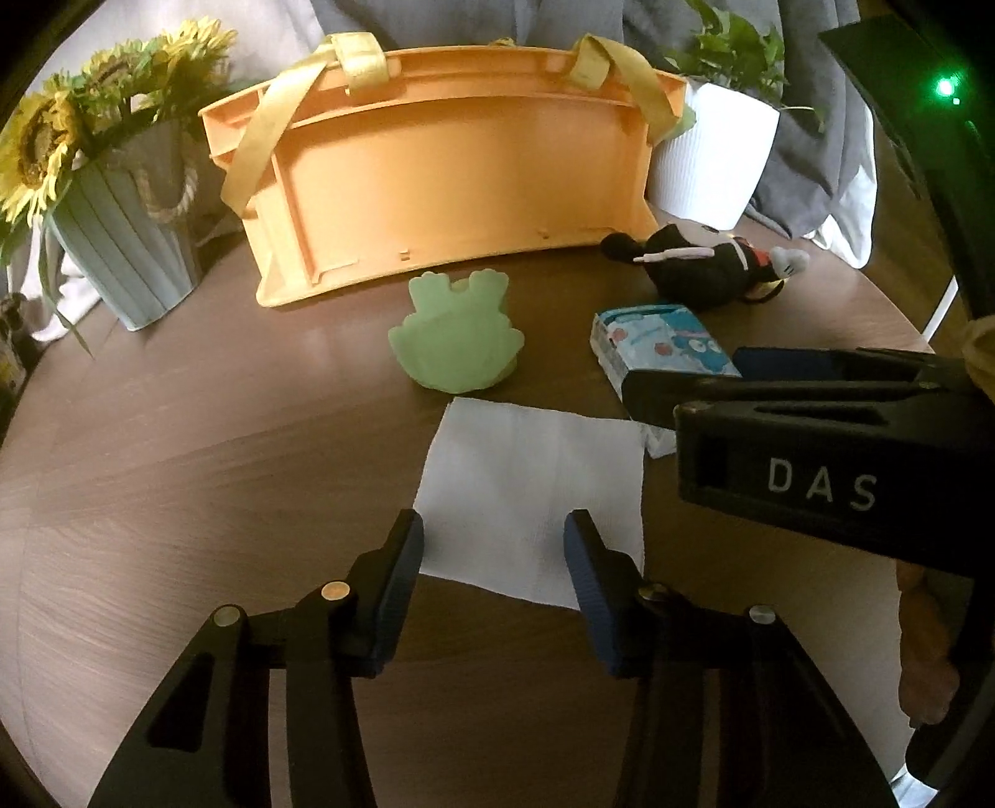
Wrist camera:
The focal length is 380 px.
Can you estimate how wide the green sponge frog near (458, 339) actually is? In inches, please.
About 2.1 in.
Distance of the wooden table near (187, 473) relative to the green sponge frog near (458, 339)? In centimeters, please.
approx 14.7 cm
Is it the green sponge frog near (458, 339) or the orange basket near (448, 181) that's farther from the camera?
The orange basket is the farther one.
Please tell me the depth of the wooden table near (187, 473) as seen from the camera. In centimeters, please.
Looks like 14.2 cm.
